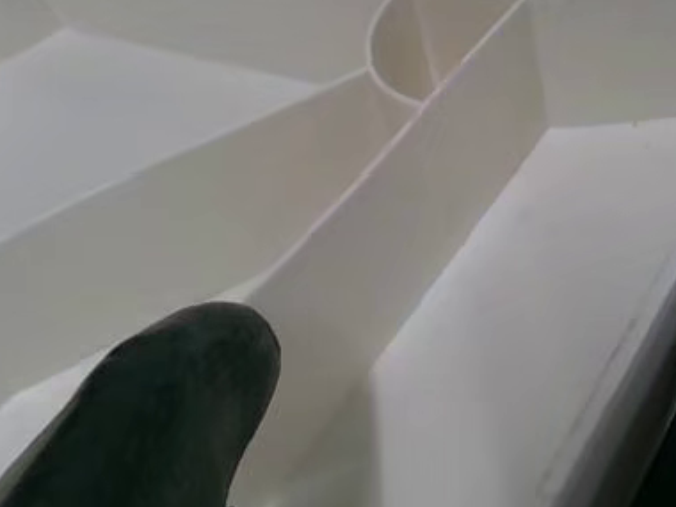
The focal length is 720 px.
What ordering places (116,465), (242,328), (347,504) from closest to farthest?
1. (116,465)
2. (242,328)
3. (347,504)

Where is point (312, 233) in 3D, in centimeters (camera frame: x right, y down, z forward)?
(-0.4, -0.3, 12.7)

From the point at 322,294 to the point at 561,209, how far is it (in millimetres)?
57

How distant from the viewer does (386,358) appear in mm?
135

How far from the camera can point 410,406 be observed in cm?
12.5

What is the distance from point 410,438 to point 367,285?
0.028 m

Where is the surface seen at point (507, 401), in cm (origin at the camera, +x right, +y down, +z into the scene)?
(2.9, 2.5, 12.2)

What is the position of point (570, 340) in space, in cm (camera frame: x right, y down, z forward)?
(4.1, 1.5, 12.4)

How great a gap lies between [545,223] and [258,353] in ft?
0.252

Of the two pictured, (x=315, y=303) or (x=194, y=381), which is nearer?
(x=194, y=381)

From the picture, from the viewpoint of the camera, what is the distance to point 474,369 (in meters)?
0.127

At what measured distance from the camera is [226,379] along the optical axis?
8.4cm

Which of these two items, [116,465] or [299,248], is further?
[299,248]

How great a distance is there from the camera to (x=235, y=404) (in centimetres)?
8.7

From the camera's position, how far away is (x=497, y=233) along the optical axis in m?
0.149

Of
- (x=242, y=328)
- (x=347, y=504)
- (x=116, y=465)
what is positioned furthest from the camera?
(x=347, y=504)

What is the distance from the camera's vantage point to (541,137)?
6.42 inches

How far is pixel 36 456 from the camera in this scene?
0.065 meters

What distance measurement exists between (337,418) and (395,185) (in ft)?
0.148

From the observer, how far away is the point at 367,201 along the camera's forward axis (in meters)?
0.135

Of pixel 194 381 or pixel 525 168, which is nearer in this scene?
pixel 194 381

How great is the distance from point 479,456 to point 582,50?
0.304ft

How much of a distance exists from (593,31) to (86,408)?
0.134 meters
